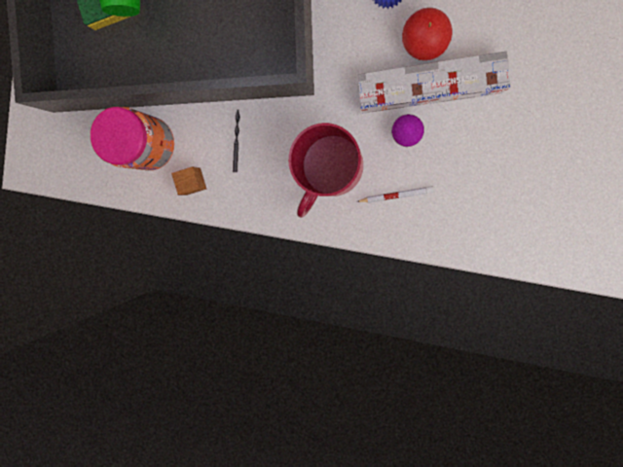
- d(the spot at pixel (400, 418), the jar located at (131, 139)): 618 mm.
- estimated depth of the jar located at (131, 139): 590 mm.
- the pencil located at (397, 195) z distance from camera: 634 mm.
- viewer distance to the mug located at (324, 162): 649 mm.
